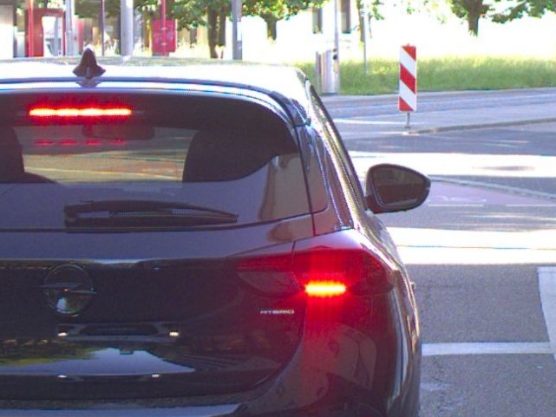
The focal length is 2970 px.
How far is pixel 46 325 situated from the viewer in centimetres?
690

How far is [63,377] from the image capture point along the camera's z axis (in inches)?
274

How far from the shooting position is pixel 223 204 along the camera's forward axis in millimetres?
7201

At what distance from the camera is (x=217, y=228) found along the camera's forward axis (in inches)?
278

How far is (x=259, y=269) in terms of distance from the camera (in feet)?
23.0

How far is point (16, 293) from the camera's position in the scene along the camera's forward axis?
6.78 m

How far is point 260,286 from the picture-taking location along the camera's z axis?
277 inches
